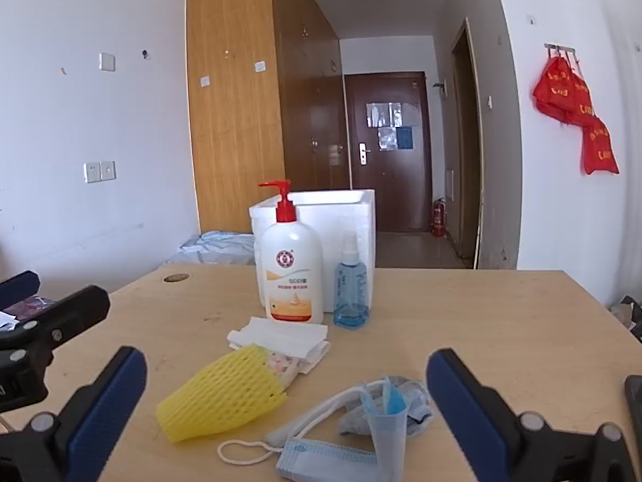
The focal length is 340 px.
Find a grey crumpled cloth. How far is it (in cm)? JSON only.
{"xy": [418, 409], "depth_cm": 23.6}
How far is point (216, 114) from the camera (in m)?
1.84
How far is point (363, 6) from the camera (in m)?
2.66
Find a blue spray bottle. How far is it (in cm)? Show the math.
Location: (350, 288)
Edges: (350, 327), (355, 232)
Apparent size = sqrt((355 - 350)^2 + (327 - 232)^2) = 95 px
Real size ≈ 12.7 cm
Distance from the camera = focal length * real size / apparent size = 340 * 12.7 / 95 = 45.5 cm
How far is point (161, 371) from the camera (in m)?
0.37
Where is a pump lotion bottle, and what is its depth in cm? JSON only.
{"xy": [290, 269], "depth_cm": 42.6}
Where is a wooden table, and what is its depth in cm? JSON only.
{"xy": [505, 334], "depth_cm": 36.5}
